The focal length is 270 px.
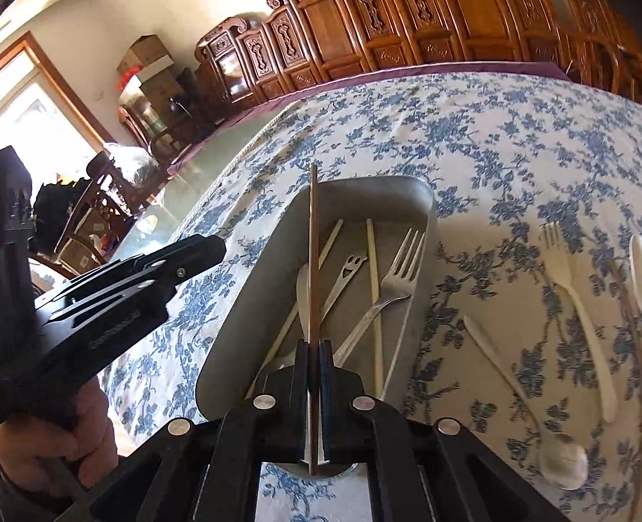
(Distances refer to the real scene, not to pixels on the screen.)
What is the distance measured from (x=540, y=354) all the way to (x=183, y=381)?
0.308 metres

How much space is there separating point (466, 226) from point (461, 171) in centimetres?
8.2

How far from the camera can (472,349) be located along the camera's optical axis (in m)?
0.152

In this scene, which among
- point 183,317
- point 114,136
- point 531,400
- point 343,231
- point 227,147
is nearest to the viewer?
point 531,400

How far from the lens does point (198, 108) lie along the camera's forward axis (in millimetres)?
1528

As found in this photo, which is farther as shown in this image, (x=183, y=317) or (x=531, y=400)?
(x=183, y=317)

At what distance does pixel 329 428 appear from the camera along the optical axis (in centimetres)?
6.7

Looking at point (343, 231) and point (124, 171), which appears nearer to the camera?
point (343, 231)

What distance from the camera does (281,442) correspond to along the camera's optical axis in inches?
2.48

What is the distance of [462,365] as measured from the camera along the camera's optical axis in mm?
149

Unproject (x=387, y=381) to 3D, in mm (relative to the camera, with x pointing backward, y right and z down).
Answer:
(-113, 31, 54)

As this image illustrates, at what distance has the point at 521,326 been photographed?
0.471 feet

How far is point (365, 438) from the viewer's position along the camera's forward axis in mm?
64

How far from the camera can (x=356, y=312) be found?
8.09 inches

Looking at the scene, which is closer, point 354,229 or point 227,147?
point 354,229

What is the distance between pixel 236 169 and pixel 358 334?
0.450m

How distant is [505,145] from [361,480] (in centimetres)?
35.7

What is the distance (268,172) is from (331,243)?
9.14 inches

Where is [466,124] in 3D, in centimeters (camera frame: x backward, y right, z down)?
(-30.4, 20.0, -19.1)

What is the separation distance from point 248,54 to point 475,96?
1.470 m

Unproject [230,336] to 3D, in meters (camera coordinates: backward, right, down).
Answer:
(-0.184, -0.065, 0.053)

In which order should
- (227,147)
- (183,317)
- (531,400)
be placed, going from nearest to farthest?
(531,400) → (183,317) → (227,147)

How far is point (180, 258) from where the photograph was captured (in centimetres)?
13.7
